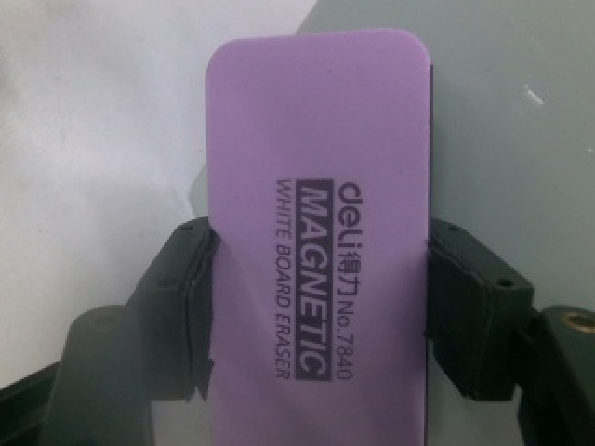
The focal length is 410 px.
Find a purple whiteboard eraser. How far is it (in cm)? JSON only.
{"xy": [318, 97], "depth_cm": 8.7}
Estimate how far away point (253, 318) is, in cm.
9.2
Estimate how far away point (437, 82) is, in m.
0.118
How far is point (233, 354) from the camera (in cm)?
9.3
